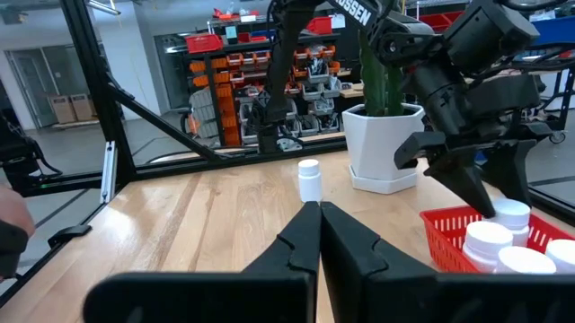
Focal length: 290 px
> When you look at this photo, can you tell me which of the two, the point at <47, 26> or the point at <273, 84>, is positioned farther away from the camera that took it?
the point at <47, 26>
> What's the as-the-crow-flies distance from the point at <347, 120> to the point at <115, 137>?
53.6 cm
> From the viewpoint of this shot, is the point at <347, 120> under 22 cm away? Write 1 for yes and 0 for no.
0
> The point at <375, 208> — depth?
47.0 cm
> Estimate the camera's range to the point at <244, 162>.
74.3 cm
